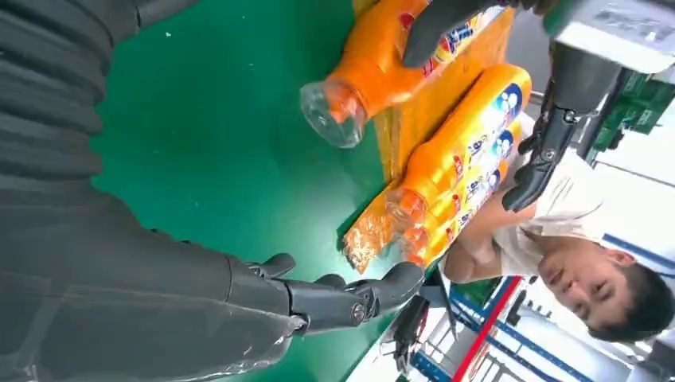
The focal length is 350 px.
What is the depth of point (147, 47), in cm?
19.0
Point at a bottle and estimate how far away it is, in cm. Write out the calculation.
Pixel: (446, 157)
Opposite edges: (393, 218), (524, 71)
Size in the image = √((524 − 393)² + (218 − 71)²) = 197 px
Physical size ≈ 26.5 cm
Depth = focal length × physical size ÷ size in the image = 350 × 26.5 ÷ 197 = 47.1 cm
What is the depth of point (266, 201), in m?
0.315
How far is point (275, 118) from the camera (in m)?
0.279
